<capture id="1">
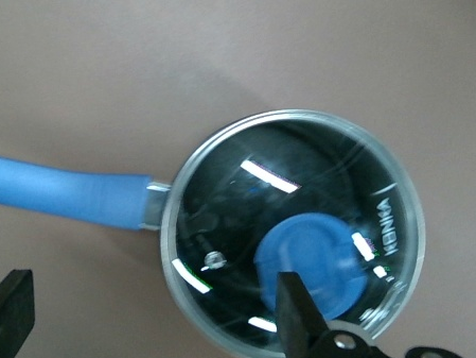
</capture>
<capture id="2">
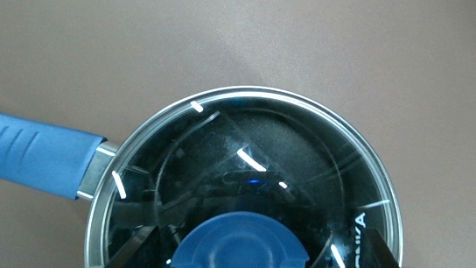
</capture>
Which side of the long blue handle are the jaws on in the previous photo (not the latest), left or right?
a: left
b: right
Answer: b: right
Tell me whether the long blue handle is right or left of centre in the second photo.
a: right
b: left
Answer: b: left
